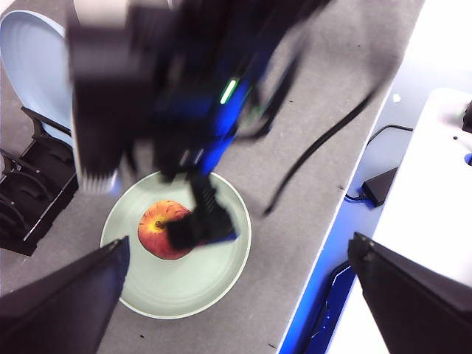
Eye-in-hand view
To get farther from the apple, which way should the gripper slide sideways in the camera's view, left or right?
right

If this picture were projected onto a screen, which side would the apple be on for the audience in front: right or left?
left

